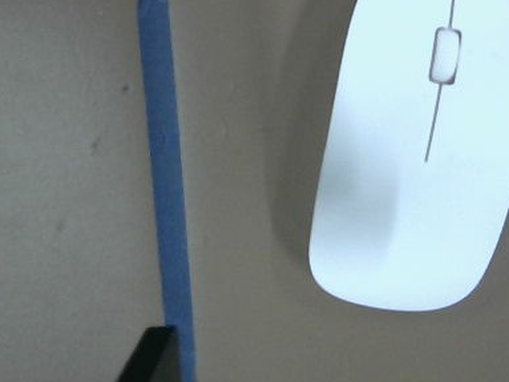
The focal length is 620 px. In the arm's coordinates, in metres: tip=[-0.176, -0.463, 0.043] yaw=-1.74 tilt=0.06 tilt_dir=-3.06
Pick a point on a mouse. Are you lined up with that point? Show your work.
Mouse: pixel (437, 72)
Going straight down, the gripper lands at: (353, 278)
Gap right in the picture ≈ 0.024 m
Gap up in the picture ≈ 0.065 m
Picture right, in the arm's axes = (cos(yaw), sin(yaw)) = (cos(-1.74), sin(-1.74)) = (-0.168, -0.986)
Picture up, in the arm's axes = (-sin(yaw), cos(yaw)) = (0.986, -0.168)
Move = gap right * picture right + gap up * picture up = 0.024 * (-0.168, -0.986) + 0.065 * (0.986, -0.168) = (0.060, -0.035) m
Goal = tip + move = (-0.176, -0.463) + (0.060, -0.035) = (-0.116, -0.498) m
Distance to move = sqrt(0.060^2 + (-0.035)^2) = 0.069 m
Lined up (within 0.02 m)? 0.069 >= 0.02, so no
